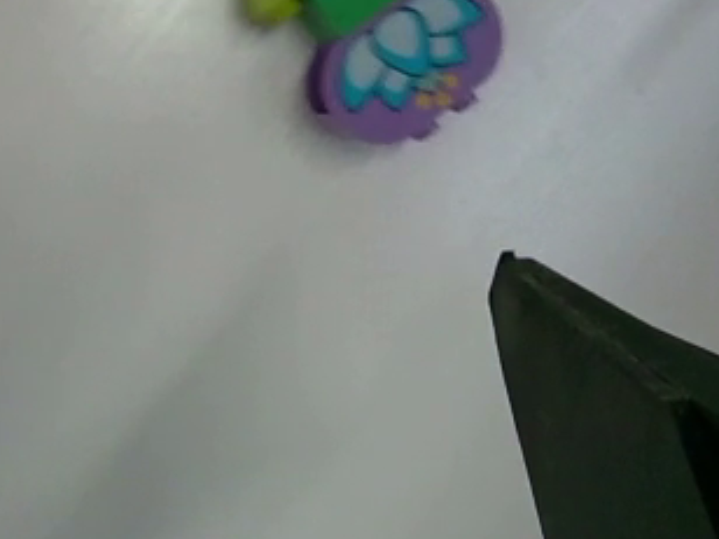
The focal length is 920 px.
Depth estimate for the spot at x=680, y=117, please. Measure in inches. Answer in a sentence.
In camera coordinates, the spot at x=680, y=117 has a depth of 13.6 inches.

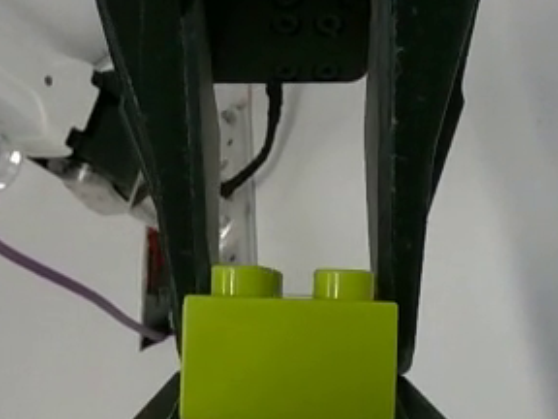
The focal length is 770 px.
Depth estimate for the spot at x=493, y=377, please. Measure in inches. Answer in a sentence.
In camera coordinates, the spot at x=493, y=377 has a depth of 16.3 inches.

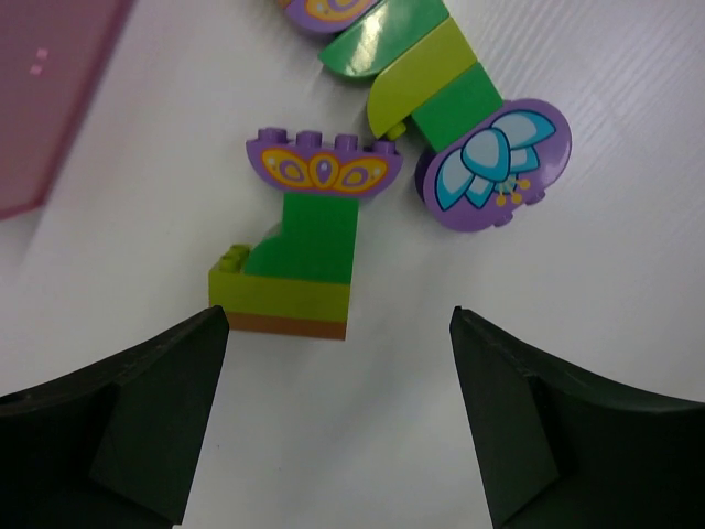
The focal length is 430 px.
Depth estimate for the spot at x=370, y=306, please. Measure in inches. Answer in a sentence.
In camera coordinates, the spot at x=370, y=306 has a depth of 9.0 inches.

